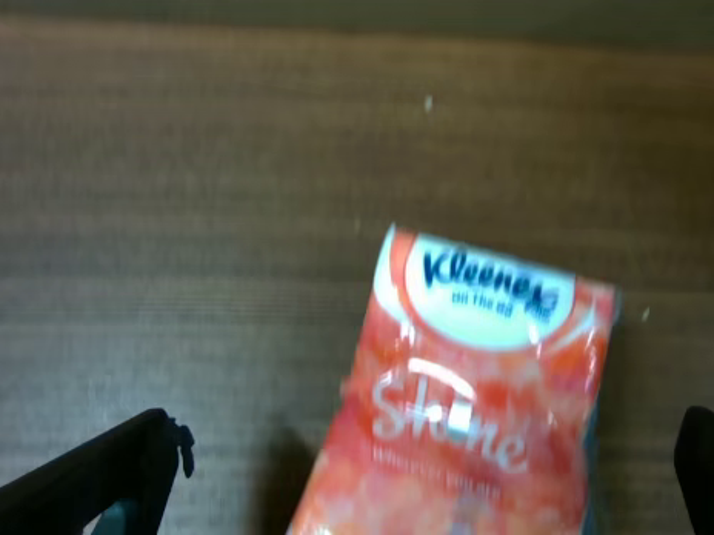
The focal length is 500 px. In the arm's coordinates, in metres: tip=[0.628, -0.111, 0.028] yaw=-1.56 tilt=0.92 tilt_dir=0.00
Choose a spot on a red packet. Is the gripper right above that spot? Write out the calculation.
Red packet: at (453, 455)
Spot straight below the gripper: (423, 436)
Error right in the image ≈ 0.006 m
Error up in the image ≈ -0.003 m
Image right, in the arm's axes = (cos(yaw), sin(yaw)) = (cos(-1.56), sin(-1.56)) = (0.011, -1.000)
Image up, in the arm's axes = (-sin(yaw), cos(yaw)) = (1.000, 0.011)
Move = error right × image right + error up × image up = 0.006 × (0.011, -1.000) + (-0.003) × (1.000, 0.011) = (-0.003, -0.006) m
Goal = tip + move = (0.628, -0.111) + (-0.003, -0.006) = (0.625, -0.117) m
Distance to move = √((-0.003)² + (-0.006)²) = 0.007 m
Lined up (within 0.02 m)? 0.007 < 0.02, so yes
